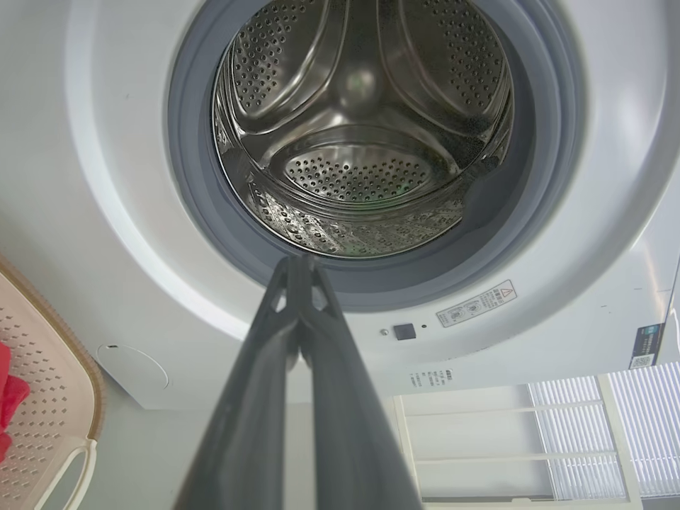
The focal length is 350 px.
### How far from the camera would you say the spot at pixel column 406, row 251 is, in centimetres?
42.9

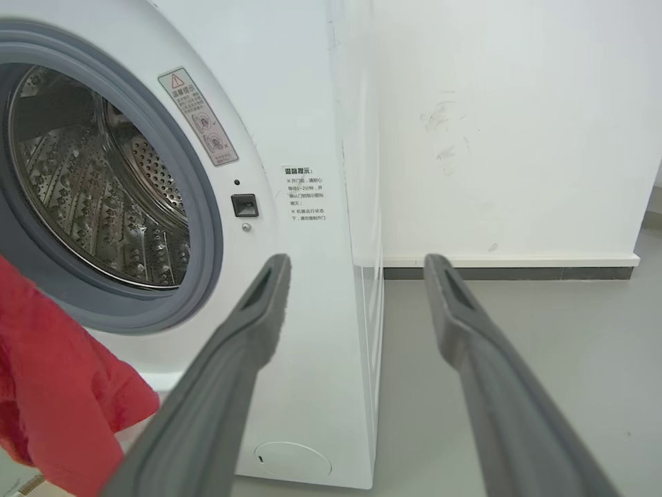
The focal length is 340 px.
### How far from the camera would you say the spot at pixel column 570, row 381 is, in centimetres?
64.3

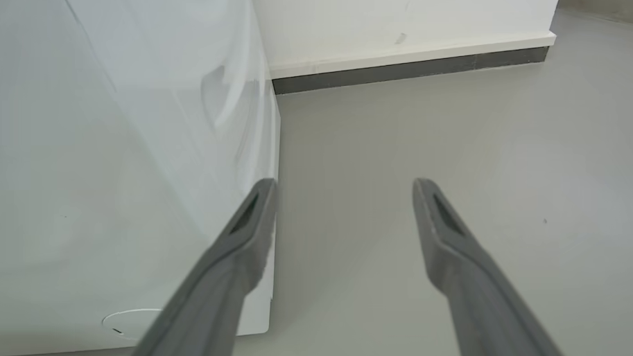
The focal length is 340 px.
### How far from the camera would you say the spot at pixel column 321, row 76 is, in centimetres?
83.7

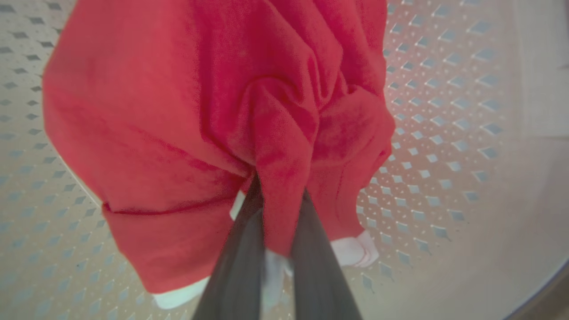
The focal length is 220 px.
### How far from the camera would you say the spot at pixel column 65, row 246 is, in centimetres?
14.0

